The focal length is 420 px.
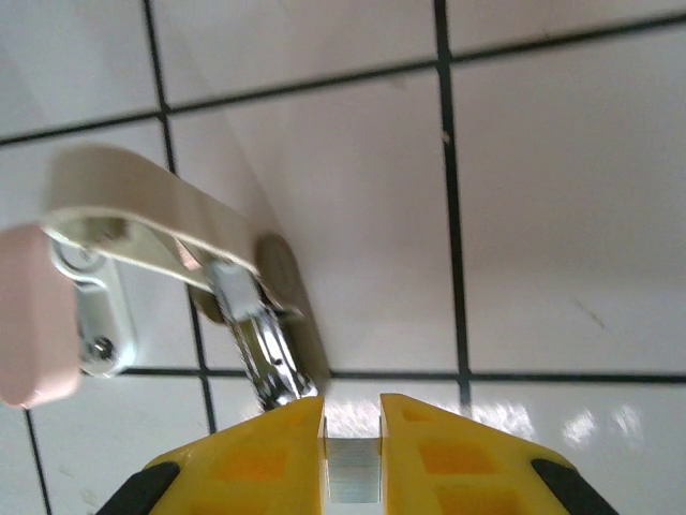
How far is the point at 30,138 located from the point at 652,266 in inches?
9.00

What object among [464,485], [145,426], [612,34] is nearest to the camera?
[464,485]

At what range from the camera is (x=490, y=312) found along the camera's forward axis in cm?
13.5

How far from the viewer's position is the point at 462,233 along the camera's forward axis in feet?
0.44

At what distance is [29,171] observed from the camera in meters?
0.17

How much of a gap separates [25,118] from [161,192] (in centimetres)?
12.2

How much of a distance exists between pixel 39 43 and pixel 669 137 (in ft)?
0.72

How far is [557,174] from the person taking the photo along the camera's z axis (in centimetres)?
12.4

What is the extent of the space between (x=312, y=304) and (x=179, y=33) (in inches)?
4.16

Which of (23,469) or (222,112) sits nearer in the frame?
(222,112)

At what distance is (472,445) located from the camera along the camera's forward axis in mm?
69

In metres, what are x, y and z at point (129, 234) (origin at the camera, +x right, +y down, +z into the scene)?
(-0.050, -0.006, 0.098)

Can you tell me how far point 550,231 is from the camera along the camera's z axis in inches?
4.99

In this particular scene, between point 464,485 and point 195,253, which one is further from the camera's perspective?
point 195,253

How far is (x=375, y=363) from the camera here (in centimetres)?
14.8

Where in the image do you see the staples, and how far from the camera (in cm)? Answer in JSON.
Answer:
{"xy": [353, 477], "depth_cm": 9.4}

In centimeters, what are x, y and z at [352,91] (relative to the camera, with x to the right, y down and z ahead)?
(0.3, -5.4, 13.5)

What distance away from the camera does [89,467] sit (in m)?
0.19
